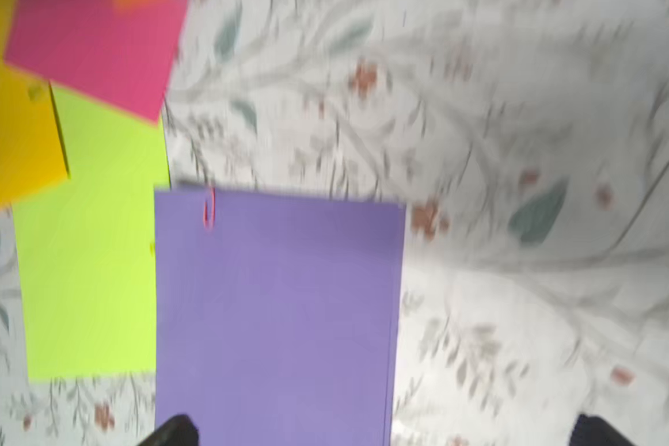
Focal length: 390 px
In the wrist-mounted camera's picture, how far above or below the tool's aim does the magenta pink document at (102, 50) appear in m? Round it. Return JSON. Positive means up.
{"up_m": 0.07}
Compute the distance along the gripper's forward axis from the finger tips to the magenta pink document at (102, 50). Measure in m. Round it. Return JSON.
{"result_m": 0.21}
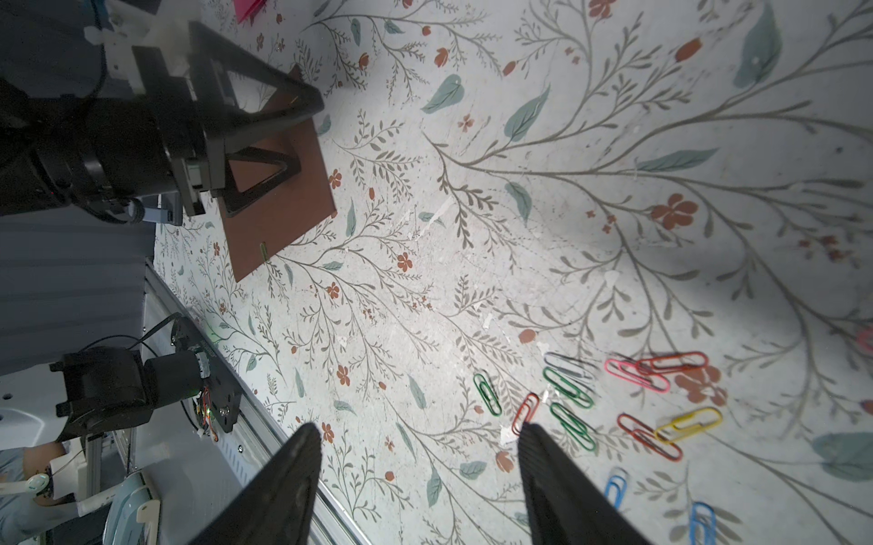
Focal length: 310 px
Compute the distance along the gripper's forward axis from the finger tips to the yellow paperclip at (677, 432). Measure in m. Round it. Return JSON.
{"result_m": 0.04}
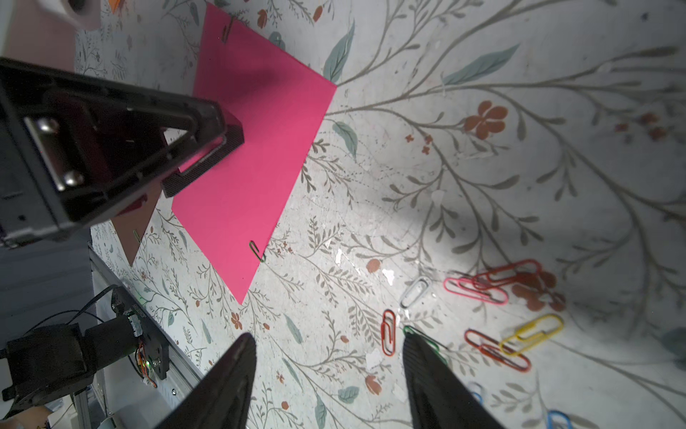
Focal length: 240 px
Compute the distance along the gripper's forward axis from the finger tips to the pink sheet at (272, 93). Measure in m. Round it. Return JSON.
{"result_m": 0.14}
